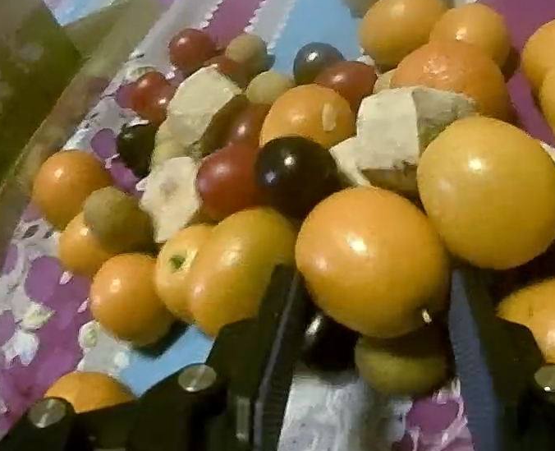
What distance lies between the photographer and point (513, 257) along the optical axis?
0.108 m

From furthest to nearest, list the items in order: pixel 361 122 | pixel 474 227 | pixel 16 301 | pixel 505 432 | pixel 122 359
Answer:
pixel 16 301 > pixel 122 359 > pixel 361 122 > pixel 474 227 > pixel 505 432

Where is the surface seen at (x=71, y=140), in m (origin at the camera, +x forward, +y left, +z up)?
(0.284, 0.126, 0.047)

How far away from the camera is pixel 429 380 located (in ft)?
0.441

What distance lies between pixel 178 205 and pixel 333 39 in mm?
131

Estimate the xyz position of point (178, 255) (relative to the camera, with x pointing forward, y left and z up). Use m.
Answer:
(0.169, 0.034, -0.010)

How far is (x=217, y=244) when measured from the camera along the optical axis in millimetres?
140

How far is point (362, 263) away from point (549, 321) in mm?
46

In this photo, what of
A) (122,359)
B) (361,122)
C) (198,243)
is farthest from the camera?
(122,359)

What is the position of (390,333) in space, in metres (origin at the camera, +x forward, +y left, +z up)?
(0.121, -0.027, -0.027)

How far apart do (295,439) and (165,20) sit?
1.009ft

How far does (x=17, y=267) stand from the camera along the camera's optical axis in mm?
254

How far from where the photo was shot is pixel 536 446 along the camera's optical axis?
2.64 inches

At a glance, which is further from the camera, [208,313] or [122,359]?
[122,359]

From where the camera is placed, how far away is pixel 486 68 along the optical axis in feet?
0.485

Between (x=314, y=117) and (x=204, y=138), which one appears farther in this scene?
(x=204, y=138)

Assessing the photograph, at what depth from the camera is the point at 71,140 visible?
284mm

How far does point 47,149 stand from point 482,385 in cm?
28.5

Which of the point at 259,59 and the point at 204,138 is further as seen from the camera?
the point at 259,59

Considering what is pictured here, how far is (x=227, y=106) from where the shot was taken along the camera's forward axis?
20.1cm

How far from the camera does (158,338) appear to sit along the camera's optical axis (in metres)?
0.193

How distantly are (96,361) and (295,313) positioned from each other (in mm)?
137

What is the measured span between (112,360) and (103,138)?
139 mm
